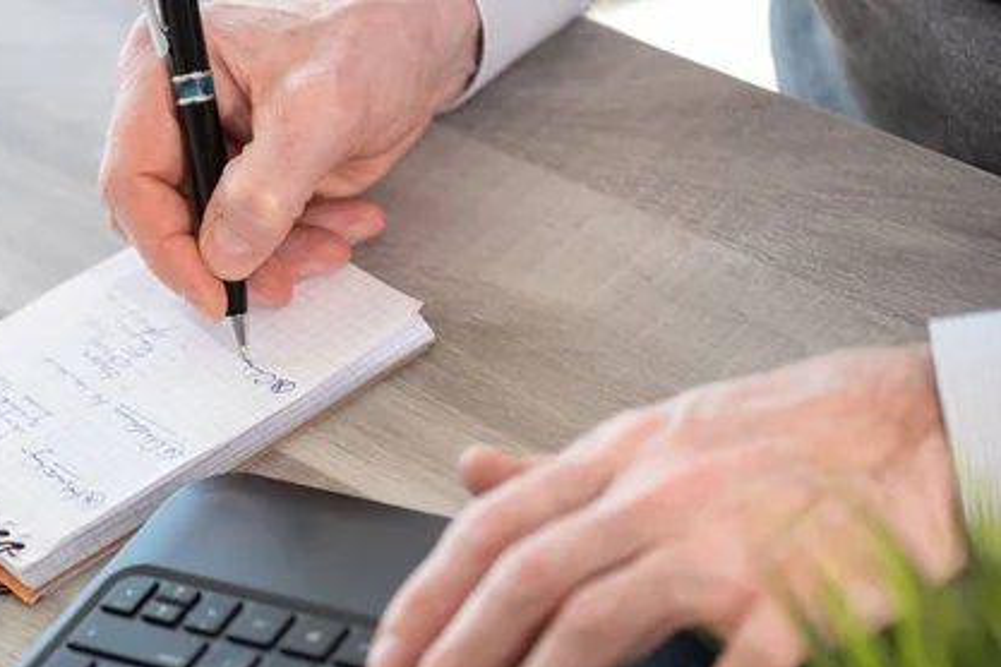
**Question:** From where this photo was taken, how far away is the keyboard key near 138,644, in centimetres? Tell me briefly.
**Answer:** Approximately 65.1 centimetres.

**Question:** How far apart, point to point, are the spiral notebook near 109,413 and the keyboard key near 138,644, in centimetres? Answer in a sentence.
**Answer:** My estimate is 10.5 centimetres.

